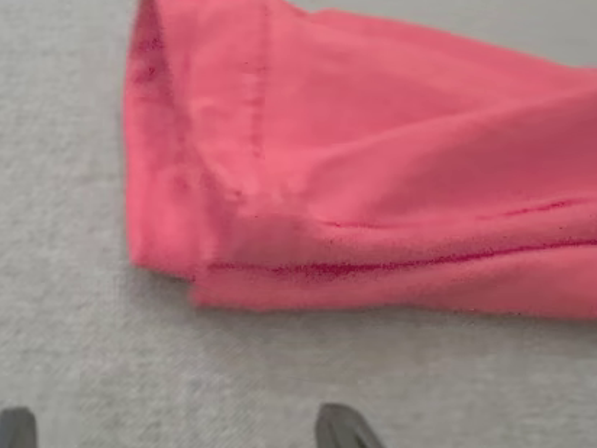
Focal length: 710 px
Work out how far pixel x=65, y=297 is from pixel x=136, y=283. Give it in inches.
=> 0.6 inches
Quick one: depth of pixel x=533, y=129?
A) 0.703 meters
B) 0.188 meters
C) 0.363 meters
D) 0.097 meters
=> B) 0.188 meters
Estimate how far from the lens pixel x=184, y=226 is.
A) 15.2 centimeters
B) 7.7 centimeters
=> A) 15.2 centimeters
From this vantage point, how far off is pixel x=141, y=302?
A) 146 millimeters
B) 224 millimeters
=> A) 146 millimeters
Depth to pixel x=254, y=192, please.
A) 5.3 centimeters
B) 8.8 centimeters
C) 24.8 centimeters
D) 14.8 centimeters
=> D) 14.8 centimeters
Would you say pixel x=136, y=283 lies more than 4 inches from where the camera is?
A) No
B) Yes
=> B) Yes
